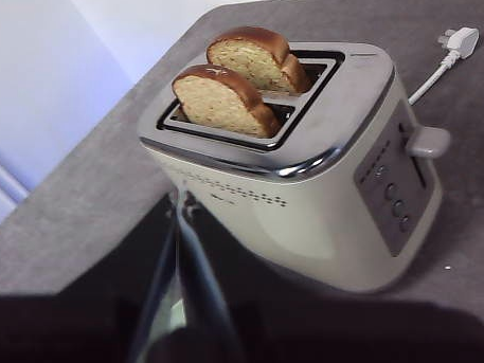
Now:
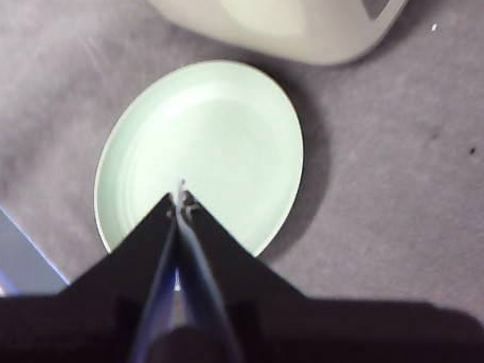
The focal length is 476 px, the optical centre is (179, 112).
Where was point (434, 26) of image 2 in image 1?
[448, 267]
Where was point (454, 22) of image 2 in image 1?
[467, 264]
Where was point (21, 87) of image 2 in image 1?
[66, 275]
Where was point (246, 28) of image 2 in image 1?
[283, 248]
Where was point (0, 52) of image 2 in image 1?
[50, 238]
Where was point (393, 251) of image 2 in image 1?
out of view
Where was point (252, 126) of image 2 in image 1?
hidden
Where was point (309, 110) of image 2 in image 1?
hidden
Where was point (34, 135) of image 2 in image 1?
hidden
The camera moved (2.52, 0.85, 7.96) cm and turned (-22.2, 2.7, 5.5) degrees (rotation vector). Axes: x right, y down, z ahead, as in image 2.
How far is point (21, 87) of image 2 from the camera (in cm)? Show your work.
Match in image 1: (66, 275)
Lens distortion: small
Without the rotation = (66, 275) rotated by (22.2, -2.7, -5.5) degrees = (56, 96)
Disparity in x = 56 - 21 = 35 px
Pixels from centre = 56 - 179 = -123 px
Depth = (focal length * move right - pixels from centre * move ahead) / disparity = (476 * 2.52 - (-123) * 7.96) / 35 = (1199.52 - (-979.08)) / 35 = 2178.6 / 35 = 62.2 cm
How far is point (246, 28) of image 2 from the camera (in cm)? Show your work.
Match in image 1: (283, 248)
Lens distortion: small
Without the rotation = (283, 248) rotated by (22.2, -2.7, -5.5) degrees = (260, 51)
Disparity in y = 51 - 28 = 23 px
Pixels from centre = 51 - 112 = -61 px
Depth = (focal length * move down - pixels from centre * move ahead) / disparity = (476 * 0.85 - (-61) * 7.96) / 23 = (404.6 - (-485.56)) / 23 = 890.16 / 23 = 38.7 cm
